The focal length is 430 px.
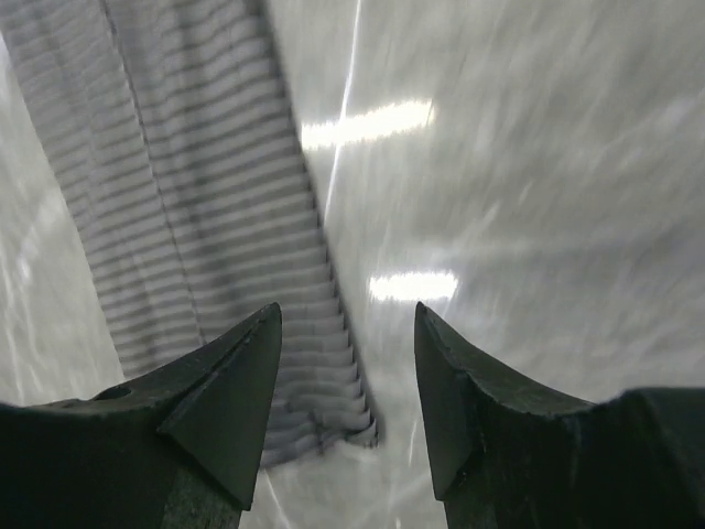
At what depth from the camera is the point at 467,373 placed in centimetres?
8.7

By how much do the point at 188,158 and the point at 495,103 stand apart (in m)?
0.174

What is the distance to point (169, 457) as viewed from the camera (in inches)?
2.58

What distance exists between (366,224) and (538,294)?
9.0 centimetres

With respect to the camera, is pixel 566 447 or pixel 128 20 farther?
pixel 128 20

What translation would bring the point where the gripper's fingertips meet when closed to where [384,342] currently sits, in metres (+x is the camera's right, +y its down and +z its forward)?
(0.018, 0.025, 0.088)

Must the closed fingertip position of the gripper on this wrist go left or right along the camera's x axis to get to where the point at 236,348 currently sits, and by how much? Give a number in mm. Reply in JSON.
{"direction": "left", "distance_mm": 24}

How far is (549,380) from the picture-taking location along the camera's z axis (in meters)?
0.208

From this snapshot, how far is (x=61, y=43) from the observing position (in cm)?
26.9

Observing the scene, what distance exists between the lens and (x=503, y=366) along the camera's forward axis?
9.3 cm

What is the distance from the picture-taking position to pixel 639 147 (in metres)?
0.170

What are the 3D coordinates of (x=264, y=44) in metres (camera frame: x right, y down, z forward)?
(-0.049, -0.110, 0.218)

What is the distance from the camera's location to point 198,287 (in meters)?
0.279

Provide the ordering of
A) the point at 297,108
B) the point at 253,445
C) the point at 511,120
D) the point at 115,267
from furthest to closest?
the point at 115,267, the point at 297,108, the point at 511,120, the point at 253,445

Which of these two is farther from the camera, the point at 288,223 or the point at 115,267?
the point at 115,267

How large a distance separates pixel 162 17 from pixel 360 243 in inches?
6.55

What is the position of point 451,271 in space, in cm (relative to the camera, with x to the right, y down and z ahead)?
(4.4, 0.5, 21.3)

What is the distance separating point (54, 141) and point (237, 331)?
26.8cm

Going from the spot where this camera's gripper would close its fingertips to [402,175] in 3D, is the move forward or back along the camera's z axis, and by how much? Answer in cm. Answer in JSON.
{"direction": "forward", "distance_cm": 6.0}

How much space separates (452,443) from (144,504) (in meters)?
0.055

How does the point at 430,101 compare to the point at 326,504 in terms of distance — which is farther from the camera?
the point at 326,504

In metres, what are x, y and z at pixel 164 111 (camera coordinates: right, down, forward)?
(-0.116, -0.088, 0.252)

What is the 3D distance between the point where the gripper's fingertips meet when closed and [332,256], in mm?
90

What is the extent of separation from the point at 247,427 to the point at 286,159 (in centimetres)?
15.6

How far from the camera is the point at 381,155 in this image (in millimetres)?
210

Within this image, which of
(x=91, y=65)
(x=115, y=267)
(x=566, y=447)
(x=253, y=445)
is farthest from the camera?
(x=115, y=267)

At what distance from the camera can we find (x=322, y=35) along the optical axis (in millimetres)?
206
